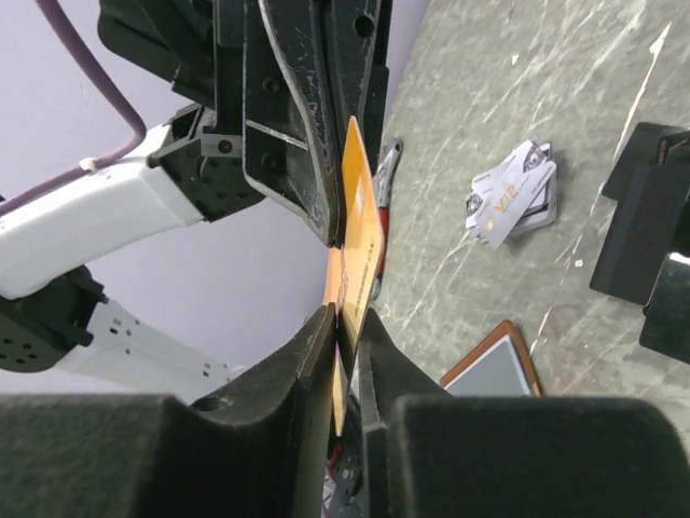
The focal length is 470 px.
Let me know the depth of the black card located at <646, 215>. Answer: 28.3 cm.
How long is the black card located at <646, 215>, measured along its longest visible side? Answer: 8.4 cm.
